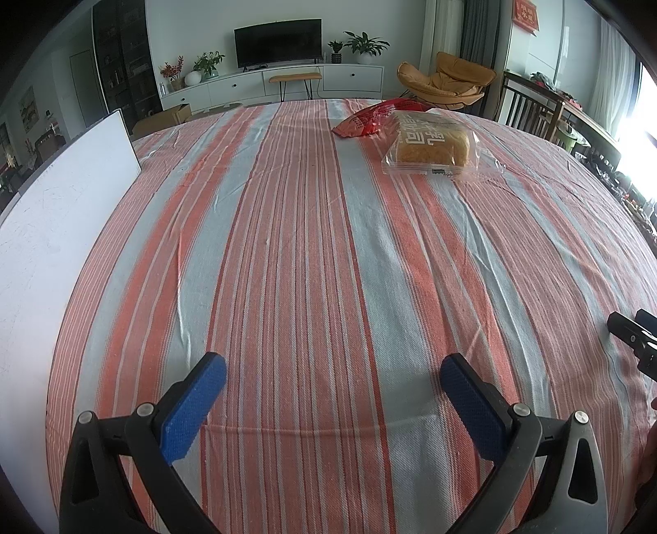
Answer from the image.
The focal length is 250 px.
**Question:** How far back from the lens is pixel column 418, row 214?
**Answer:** Estimated at 17.4 centimeters.

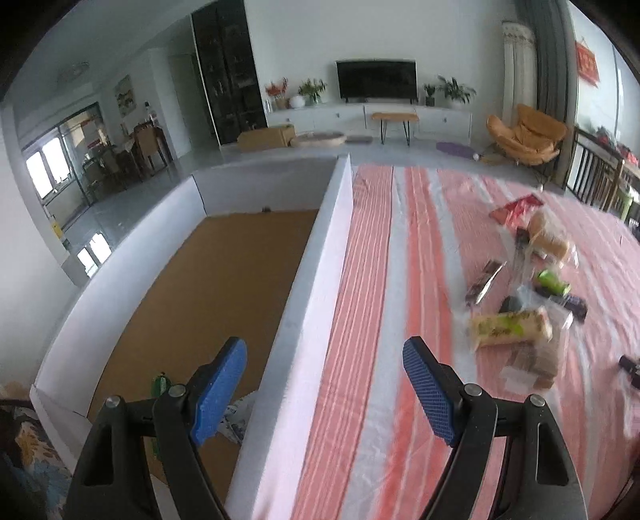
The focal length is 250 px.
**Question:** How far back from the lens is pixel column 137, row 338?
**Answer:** Estimated at 25.8 centimeters.

